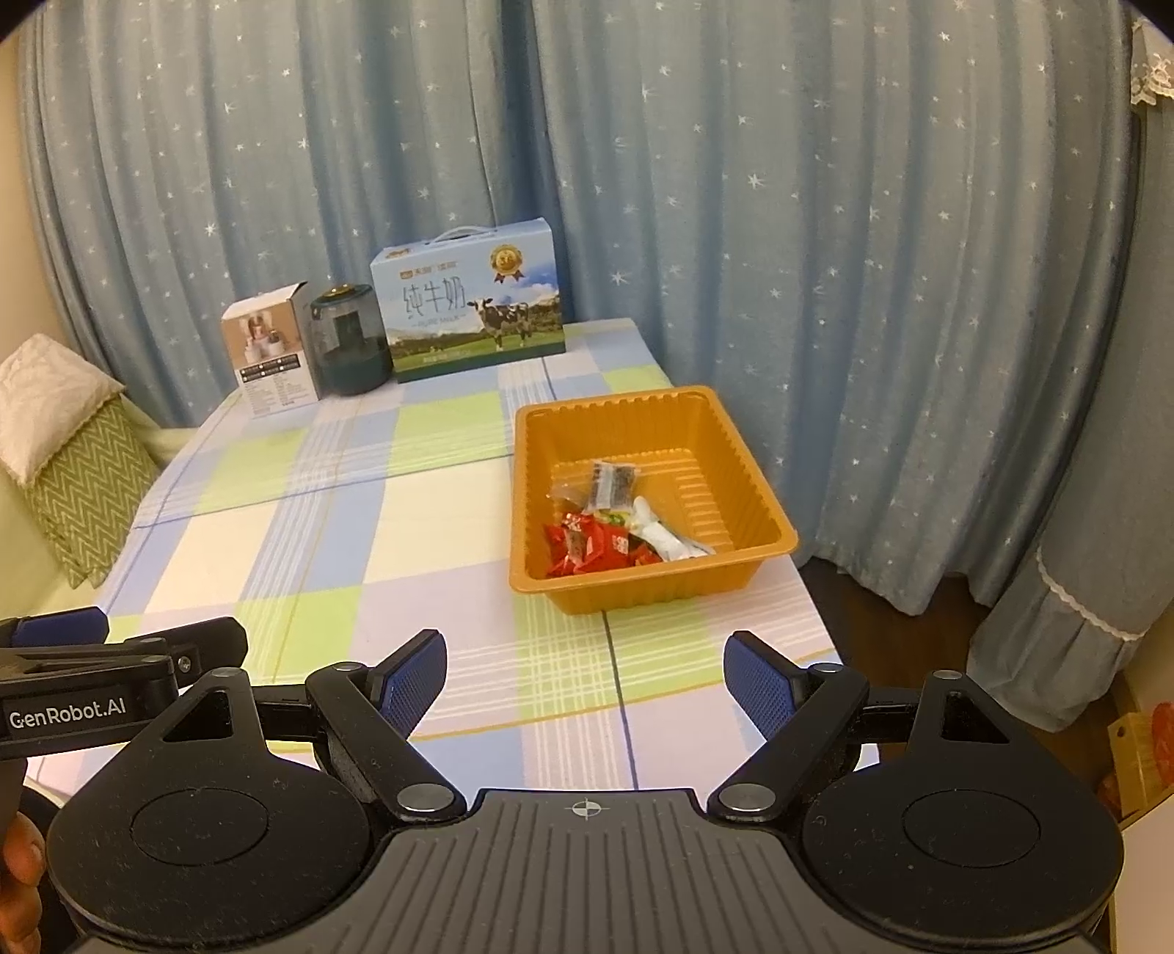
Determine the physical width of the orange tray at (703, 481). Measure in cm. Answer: 21.6 cm
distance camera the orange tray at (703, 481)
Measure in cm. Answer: 56.4 cm
